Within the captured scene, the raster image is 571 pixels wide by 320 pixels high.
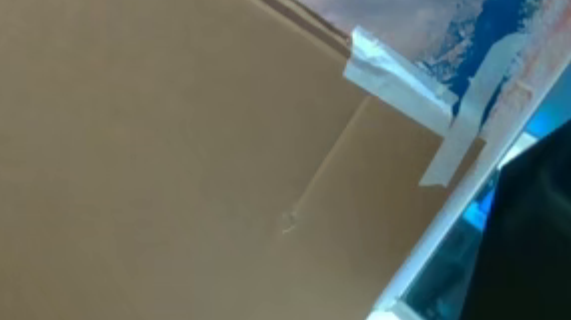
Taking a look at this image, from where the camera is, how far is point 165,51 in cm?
51.4

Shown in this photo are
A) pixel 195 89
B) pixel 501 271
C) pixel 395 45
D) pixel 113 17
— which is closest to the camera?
pixel 113 17

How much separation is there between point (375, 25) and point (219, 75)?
16.3 cm

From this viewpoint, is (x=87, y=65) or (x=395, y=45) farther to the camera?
(x=395, y=45)

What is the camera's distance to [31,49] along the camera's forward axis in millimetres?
458

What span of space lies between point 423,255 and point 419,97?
23.2 cm

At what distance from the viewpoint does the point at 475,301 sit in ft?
2.531

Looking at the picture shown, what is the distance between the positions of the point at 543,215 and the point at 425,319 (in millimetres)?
191

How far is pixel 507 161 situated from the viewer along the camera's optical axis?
0.818 m

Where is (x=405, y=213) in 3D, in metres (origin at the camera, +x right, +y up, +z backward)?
(0.142, -0.064, -0.769)

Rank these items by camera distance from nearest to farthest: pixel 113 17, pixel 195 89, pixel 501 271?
pixel 113 17 → pixel 195 89 → pixel 501 271

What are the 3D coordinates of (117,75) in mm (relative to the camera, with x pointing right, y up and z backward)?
(-127, 63, -501)

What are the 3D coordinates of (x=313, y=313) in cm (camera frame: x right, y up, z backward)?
(3.3, -18.2, -76.0)

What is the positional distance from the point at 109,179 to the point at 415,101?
33.1 cm

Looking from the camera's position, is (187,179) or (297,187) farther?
(297,187)

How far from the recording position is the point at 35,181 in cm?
50.1

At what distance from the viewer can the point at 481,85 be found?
0.741 metres

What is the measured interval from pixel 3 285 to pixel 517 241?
56.4cm

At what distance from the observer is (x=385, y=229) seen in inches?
29.97

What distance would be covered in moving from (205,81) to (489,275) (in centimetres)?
43.7

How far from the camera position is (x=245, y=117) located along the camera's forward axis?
58.3 centimetres

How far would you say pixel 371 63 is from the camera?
0.635 m
